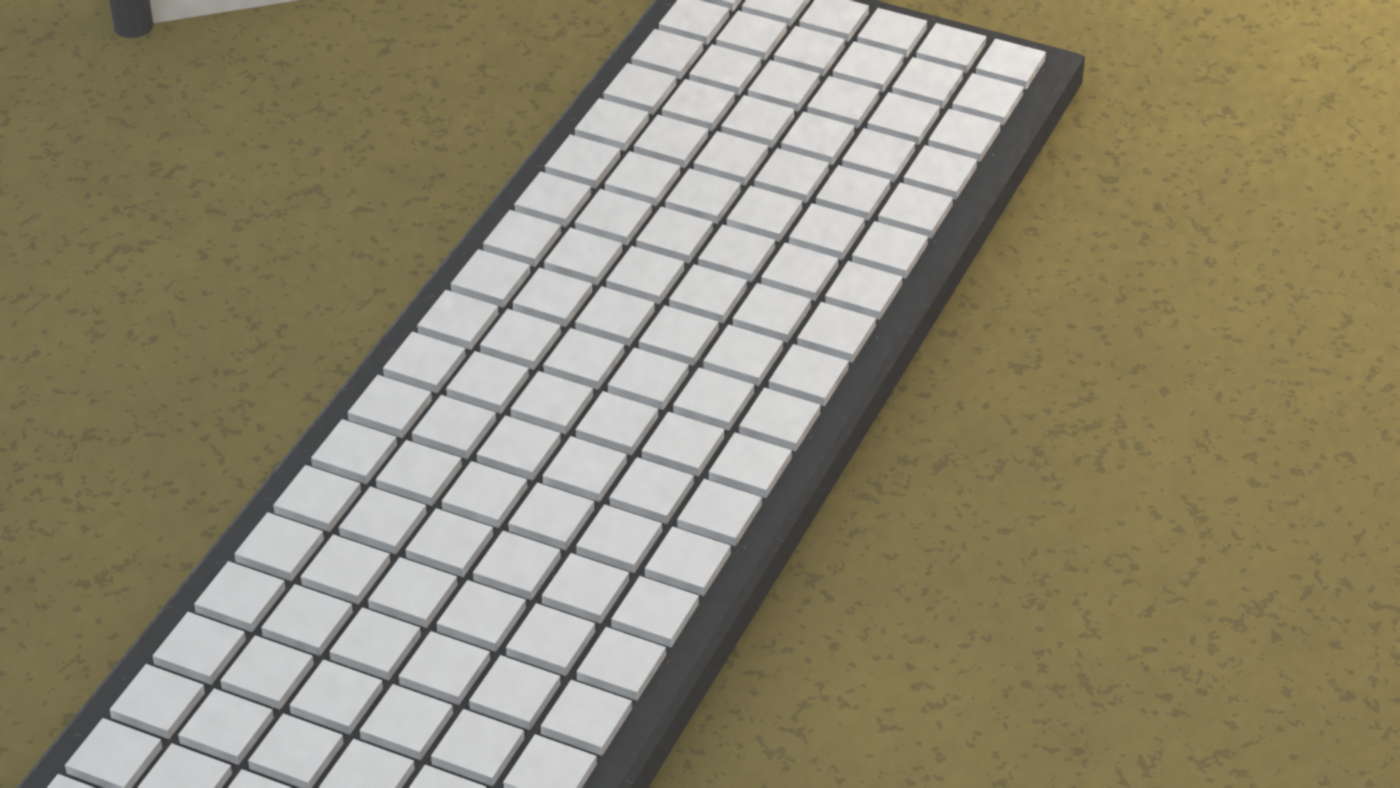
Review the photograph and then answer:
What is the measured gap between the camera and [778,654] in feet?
2.546

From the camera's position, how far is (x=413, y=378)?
0.827 m

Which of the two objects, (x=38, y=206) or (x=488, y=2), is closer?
(x=38, y=206)

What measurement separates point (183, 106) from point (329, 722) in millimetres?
270

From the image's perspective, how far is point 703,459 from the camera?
80.3 cm

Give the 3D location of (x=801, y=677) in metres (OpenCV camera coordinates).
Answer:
(0.025, 0.070, 0.770)

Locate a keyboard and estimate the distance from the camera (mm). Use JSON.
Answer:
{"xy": [592, 419], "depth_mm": 814}

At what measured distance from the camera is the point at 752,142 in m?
0.901

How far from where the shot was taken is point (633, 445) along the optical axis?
0.808 meters

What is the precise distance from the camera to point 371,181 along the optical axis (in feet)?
3.002

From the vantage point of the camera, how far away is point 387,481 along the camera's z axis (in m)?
0.797

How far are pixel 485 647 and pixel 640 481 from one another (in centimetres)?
6.6

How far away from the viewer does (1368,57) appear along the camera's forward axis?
0.959 metres

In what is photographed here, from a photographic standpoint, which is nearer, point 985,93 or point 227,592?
point 227,592

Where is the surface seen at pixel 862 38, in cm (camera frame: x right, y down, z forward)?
(4.9, -10.7, 93.9)

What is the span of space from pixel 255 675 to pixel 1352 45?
414mm

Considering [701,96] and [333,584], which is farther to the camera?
[701,96]

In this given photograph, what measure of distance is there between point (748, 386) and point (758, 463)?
0.097 feet
